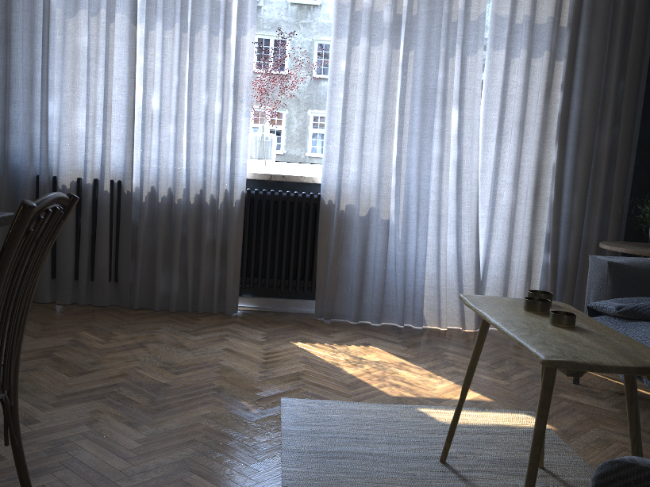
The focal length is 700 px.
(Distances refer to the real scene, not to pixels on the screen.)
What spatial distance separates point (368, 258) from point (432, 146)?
2.43 feet

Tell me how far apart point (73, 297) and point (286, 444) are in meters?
2.29

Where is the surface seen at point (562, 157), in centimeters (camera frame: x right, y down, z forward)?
(136, -49, 411)

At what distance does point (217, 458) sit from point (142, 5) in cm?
273

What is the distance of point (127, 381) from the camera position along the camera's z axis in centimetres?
279

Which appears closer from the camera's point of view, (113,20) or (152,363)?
(152,363)

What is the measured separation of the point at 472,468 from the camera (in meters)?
2.20

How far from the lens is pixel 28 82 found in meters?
3.89

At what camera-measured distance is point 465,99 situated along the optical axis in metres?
4.02

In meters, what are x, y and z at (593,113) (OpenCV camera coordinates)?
(1.53, -0.74, 4.09)

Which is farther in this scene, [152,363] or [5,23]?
[5,23]

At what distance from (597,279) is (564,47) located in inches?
62.3

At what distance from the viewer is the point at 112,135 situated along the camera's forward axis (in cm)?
400

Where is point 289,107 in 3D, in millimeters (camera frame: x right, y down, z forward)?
(-223, -847, 4402)

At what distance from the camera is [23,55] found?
388 centimetres

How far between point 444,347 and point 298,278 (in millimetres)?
958

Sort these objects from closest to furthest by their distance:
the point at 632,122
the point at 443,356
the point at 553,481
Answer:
the point at 553,481 → the point at 443,356 → the point at 632,122

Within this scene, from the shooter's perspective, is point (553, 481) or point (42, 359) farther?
point (42, 359)

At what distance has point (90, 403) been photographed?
8.25ft

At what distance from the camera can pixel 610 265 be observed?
3048 mm

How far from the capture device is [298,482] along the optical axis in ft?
6.59

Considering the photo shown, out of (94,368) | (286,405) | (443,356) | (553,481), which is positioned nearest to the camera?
(553,481)

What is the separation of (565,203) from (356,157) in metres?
1.25
